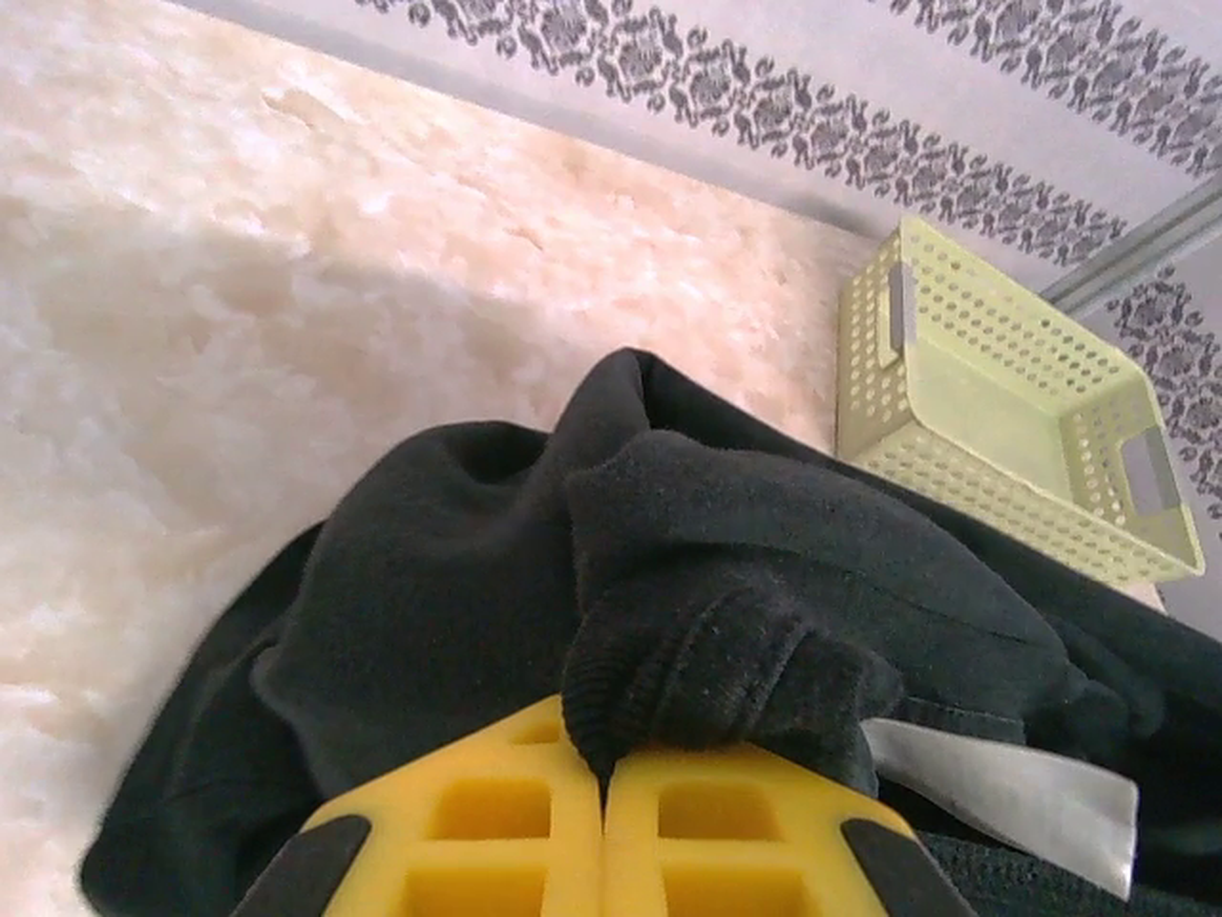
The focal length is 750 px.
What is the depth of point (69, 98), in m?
0.387
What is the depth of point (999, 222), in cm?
72.2
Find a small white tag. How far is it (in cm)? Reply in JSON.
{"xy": [1012, 799], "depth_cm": 10.9}
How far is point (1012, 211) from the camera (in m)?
0.710
